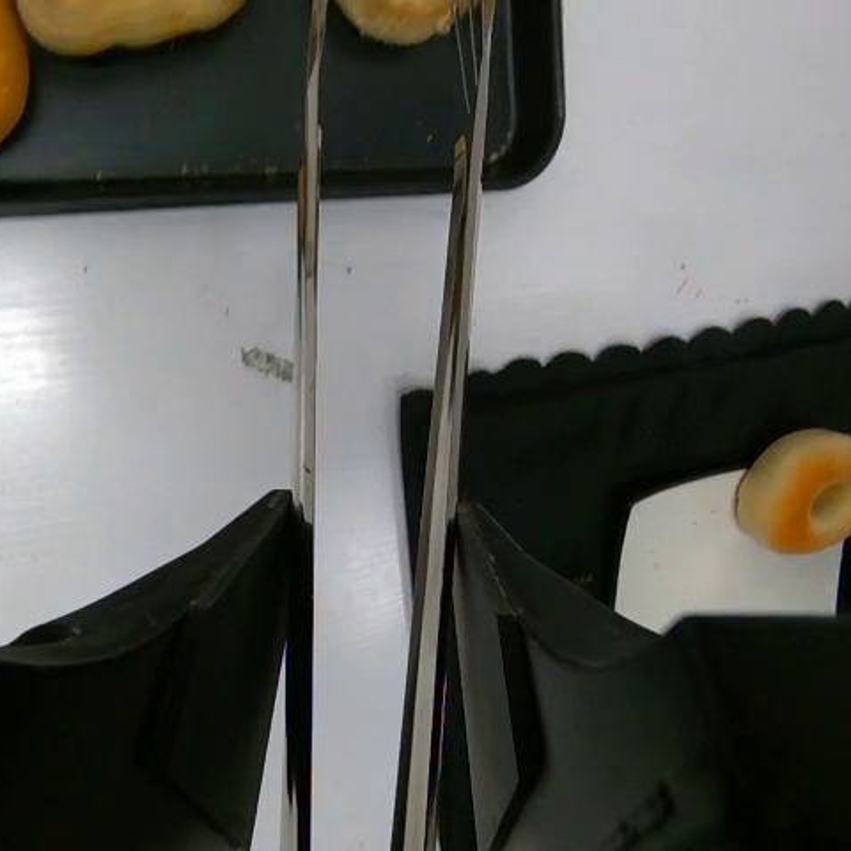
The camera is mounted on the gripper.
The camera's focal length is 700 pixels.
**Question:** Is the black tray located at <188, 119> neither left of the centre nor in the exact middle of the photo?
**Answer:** no

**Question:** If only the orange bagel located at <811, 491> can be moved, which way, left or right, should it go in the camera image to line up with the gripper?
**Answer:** left

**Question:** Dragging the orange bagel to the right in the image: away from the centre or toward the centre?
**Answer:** away from the centre

